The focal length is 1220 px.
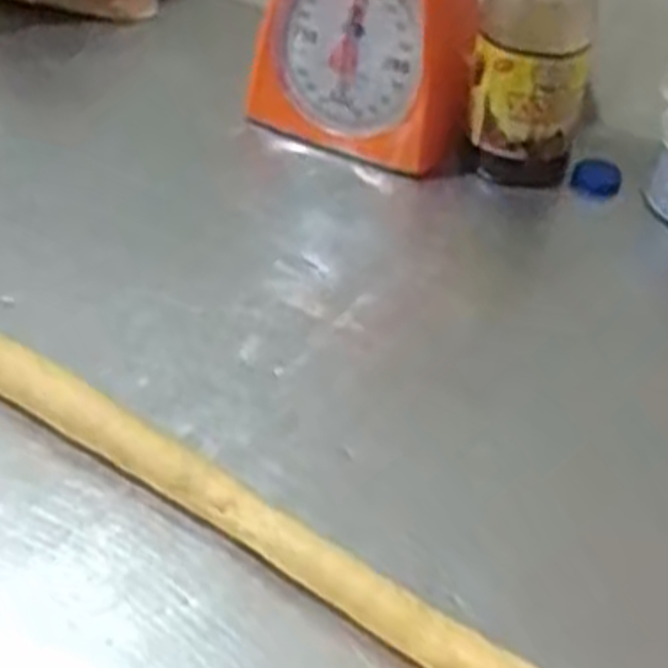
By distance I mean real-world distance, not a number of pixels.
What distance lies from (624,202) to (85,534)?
0.390 meters

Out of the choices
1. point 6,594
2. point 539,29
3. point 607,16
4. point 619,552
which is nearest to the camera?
point 6,594

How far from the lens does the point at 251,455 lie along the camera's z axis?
1.715 ft

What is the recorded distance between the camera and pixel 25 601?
17.73 inches

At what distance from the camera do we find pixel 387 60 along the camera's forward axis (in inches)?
27.86

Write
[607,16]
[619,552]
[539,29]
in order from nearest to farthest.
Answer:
[619,552], [539,29], [607,16]

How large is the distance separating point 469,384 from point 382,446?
0.230 feet

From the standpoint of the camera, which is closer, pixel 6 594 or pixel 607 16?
pixel 6 594

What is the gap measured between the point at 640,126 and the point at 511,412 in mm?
274

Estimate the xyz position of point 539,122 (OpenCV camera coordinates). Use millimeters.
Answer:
(113, -116, 684)

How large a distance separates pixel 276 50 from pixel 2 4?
0.692 feet

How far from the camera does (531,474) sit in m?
0.549

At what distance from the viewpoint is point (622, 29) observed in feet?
2.452

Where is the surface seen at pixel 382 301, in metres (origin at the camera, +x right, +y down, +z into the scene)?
(0.025, -0.017, 0.630)

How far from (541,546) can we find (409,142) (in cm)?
26.9

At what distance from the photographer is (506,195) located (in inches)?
28.31

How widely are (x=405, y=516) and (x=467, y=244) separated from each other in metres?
0.219

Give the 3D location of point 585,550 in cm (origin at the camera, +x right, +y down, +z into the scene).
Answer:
(11.2, 9.6, 54.6)

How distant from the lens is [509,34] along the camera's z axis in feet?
2.171

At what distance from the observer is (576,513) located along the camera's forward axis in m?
0.542

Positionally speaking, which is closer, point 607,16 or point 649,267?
point 649,267

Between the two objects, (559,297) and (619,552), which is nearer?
(619,552)

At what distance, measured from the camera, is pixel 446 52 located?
690 millimetres
